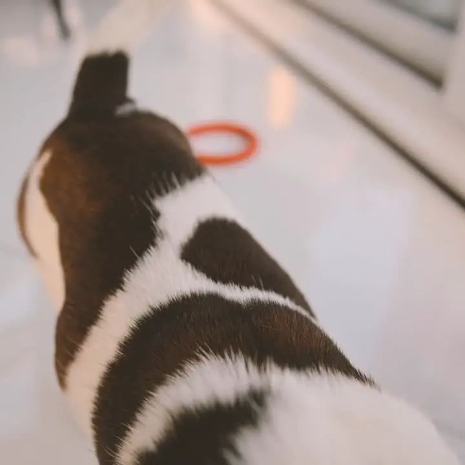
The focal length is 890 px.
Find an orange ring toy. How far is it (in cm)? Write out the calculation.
Location: (225, 130)
Edge pixels: (187, 134), (258, 147)
Apparent size = √((258 − 187)² + (147 − 134)²) = 72 px
Actual size ≈ 12.5 cm
Depth = focal length × actual size / apparent size = 890 × 12.5 / 72 = 154.5 cm
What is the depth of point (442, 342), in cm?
115.4
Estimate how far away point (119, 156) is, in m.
0.924
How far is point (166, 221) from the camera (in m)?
0.868
